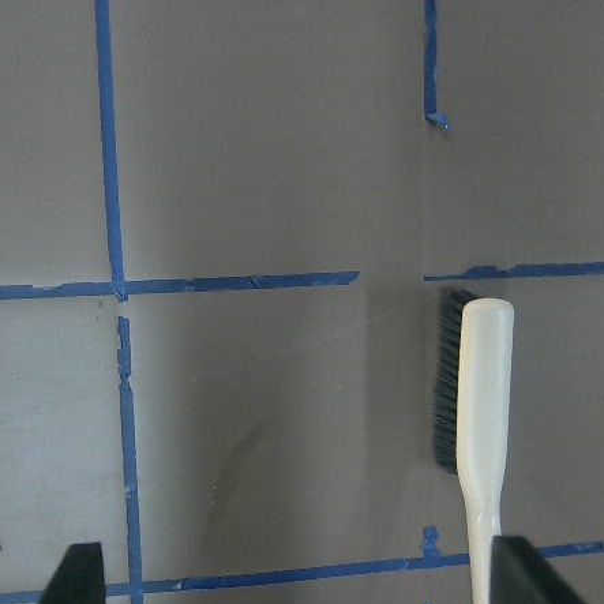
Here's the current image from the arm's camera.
Say whether the brush handle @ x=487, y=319 is left of the gripper.
Answer:
no
how far in front of the tool tip is the brush handle, along the approach
Answer:
The brush handle: 303 mm.
